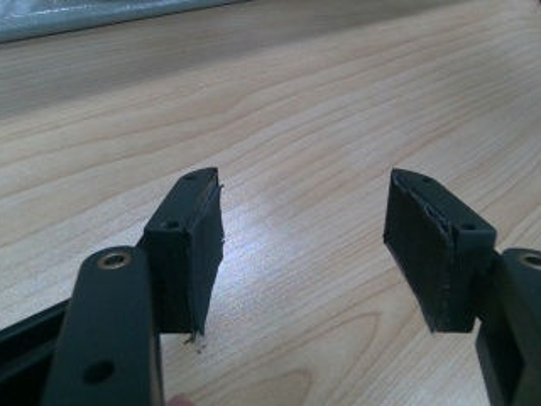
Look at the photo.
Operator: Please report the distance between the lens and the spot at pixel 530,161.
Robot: About 23.3 cm.
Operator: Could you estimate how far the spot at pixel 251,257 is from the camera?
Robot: About 15.4 cm.
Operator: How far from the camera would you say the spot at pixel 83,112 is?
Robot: About 16.8 cm.
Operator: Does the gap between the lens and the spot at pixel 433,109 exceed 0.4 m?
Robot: No.
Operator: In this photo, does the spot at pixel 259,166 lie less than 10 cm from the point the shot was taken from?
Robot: No.
